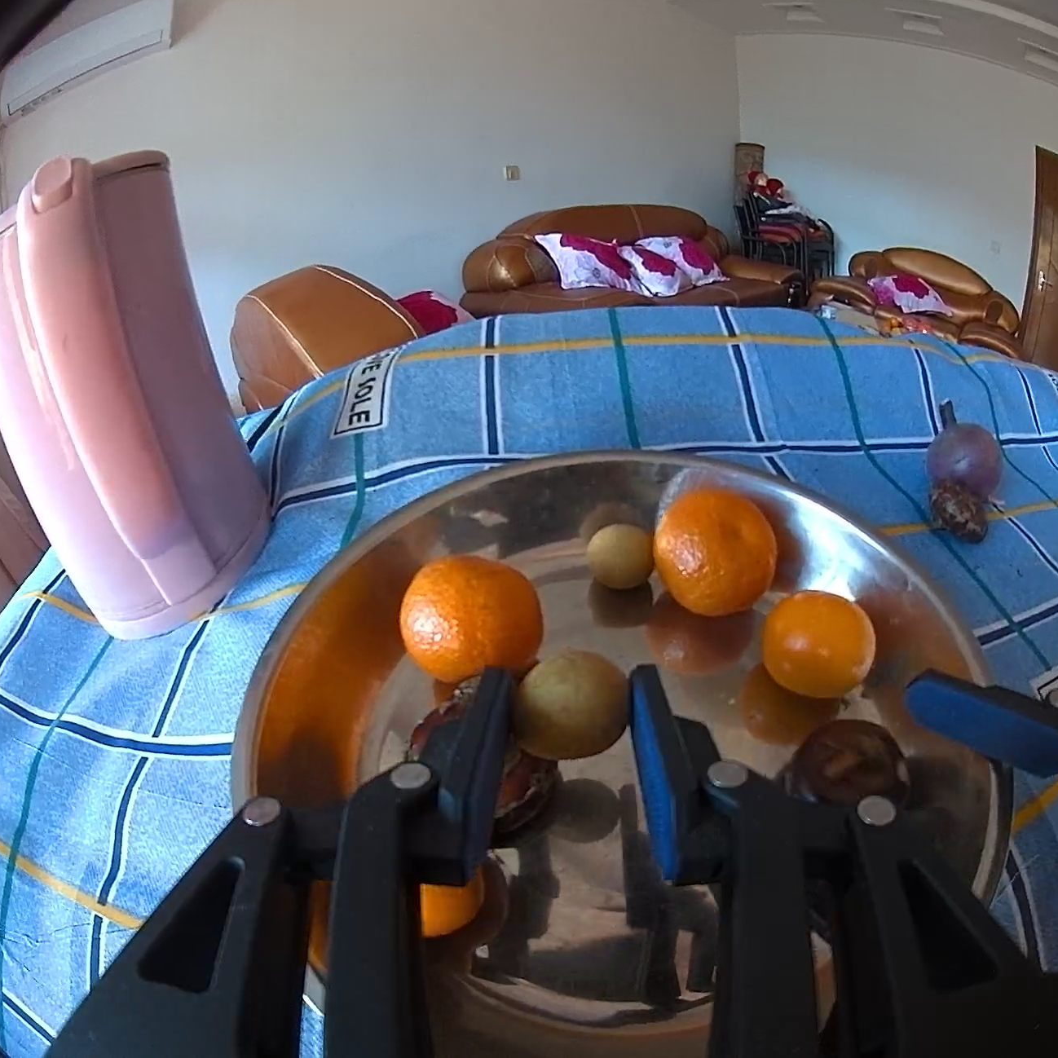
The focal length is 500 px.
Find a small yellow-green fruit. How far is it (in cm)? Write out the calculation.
Location: (620, 554)
Edge pixels: (619, 523), (619, 590)
Size in the image = 590 - 523 = 67 px
True size ≈ 2.6 cm
Depth = focal length · true size / size in the image = 500 · 2.6 / 67 = 19.4 cm
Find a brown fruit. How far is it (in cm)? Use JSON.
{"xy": [958, 511], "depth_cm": 19.9}
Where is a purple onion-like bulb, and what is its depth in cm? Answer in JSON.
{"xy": [963, 460], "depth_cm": 21.5}
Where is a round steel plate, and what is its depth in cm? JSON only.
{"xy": [324, 618], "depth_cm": 15.5}
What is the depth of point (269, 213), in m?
1.459
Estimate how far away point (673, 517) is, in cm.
17.8
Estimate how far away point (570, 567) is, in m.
0.210
